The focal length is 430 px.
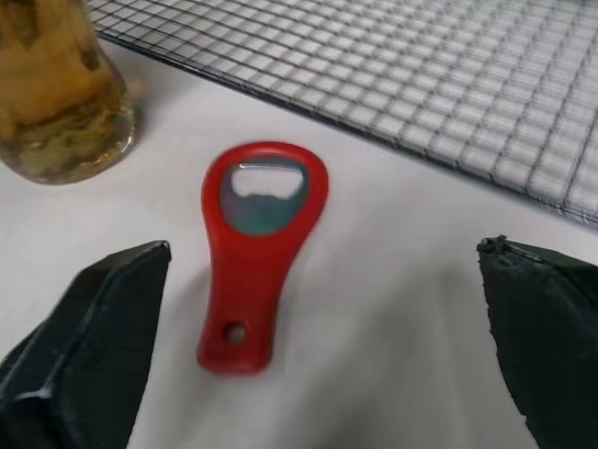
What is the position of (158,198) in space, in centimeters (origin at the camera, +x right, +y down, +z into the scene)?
(-5.2, -1.0, 15.8)

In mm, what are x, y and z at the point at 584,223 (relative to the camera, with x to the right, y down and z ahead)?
(95, 0, 148)

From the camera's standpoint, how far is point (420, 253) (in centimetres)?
13.9

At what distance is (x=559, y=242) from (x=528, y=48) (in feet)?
0.399

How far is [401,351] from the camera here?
120 millimetres

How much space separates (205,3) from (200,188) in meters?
0.153

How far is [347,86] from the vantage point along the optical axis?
0.654ft

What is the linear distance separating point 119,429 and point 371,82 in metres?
0.176

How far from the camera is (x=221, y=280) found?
0.437 feet

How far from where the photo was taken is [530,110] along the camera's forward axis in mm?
185

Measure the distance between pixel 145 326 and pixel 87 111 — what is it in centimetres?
10.5

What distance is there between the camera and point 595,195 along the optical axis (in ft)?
0.507

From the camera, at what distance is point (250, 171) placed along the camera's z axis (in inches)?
6.51

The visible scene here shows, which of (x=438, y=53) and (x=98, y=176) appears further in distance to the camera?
(x=438, y=53)

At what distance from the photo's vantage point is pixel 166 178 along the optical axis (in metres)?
0.165

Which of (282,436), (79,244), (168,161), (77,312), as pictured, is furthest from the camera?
(168,161)

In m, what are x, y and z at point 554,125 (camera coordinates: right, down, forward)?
(0.104, -0.040, 0.178)

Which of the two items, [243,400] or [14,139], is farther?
[14,139]

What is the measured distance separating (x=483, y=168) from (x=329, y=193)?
0.059 m

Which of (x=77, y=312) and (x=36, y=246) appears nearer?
(x=77, y=312)

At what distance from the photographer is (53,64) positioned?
0.453 ft

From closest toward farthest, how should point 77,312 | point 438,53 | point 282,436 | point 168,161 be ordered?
point 77,312
point 282,436
point 168,161
point 438,53

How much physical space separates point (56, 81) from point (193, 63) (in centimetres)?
8.6
